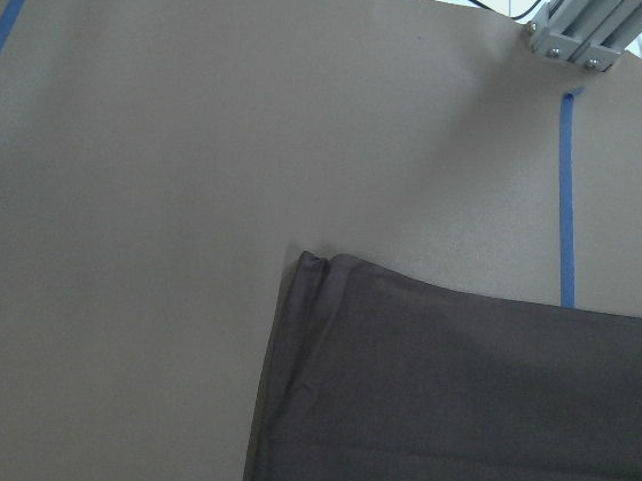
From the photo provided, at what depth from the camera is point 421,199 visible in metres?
0.36

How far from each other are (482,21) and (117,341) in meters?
0.36

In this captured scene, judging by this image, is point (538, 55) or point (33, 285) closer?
point (33, 285)

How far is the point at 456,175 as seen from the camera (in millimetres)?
375

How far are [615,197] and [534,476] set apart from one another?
21.1 cm

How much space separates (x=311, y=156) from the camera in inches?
14.12

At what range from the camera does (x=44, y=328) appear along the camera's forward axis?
11.27 inches

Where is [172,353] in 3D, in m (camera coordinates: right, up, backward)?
(-0.083, -0.063, -0.295)

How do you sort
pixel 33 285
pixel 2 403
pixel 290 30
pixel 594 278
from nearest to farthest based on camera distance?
pixel 2 403
pixel 33 285
pixel 594 278
pixel 290 30

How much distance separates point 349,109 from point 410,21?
0.331 ft

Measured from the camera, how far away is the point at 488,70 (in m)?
0.42

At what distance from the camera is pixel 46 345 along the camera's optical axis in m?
0.28

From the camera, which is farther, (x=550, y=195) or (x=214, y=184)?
(x=550, y=195)

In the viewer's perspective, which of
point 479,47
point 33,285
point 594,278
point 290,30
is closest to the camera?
point 33,285

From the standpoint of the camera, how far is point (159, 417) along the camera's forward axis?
28.2 cm

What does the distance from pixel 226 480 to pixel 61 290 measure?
0.455 feet

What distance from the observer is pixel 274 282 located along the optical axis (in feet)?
1.06

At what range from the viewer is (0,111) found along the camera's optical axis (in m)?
0.33

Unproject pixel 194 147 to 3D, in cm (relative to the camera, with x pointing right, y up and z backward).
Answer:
(-8.2, 6.0, -34.4)

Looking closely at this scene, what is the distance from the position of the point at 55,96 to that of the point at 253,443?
24.6 cm

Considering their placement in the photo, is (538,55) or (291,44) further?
(538,55)

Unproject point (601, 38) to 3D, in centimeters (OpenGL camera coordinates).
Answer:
(21.0, 15.2, -40.6)

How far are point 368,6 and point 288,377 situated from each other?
28.8cm
